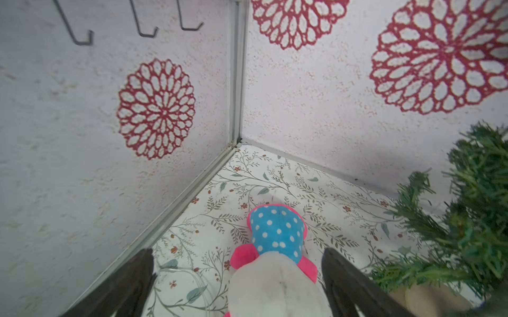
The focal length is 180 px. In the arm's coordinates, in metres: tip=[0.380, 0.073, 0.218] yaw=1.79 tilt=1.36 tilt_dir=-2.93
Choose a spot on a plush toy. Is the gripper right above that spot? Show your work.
Plush toy: pixel (274, 261)
Going straight down, the gripper lands: below the picture
Offset right in the picture ≈ 0.048 m
Offset up in the picture ≈ 0.057 m
Picture right, in the arm's axes = (cos(yaw), sin(yaw)) = (cos(1.79), sin(1.79)) = (-0.217, 0.976)
Picture up, in the arm's axes = (-sin(yaw), cos(yaw)) = (-0.976, -0.217)
Move = offset right · picture right + offset up · picture up = 0.048 · (-0.217, 0.976) + 0.057 · (-0.976, -0.217) = (-0.066, 0.034) m
Target = tip + move = (0.380, 0.073) + (-0.066, 0.034) = (0.314, 0.107) m
Distance to move = √((-0.066)² + 0.034²) = 0.074 m
Lined up (within 0.02 m)? 0.074 ≥ 0.02, so no
